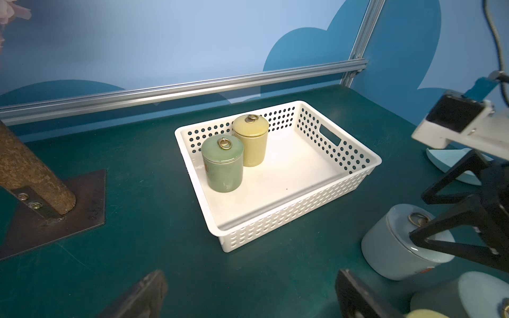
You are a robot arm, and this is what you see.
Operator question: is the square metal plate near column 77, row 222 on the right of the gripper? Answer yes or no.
No.
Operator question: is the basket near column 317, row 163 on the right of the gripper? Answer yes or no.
Yes.
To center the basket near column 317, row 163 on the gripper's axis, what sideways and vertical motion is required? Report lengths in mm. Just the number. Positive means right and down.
[154, 88]
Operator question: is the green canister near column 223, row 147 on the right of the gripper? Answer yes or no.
No.
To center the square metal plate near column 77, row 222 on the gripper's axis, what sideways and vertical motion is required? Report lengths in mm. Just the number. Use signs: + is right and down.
[-296, 120]
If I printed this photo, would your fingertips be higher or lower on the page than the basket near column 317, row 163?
Lower.
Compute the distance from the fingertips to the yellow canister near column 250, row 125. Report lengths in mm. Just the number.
297
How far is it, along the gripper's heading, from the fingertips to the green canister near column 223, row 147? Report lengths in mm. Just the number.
231
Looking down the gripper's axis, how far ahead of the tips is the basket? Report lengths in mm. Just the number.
319
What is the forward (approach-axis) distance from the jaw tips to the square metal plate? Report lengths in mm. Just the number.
170
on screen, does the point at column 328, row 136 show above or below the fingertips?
Above.
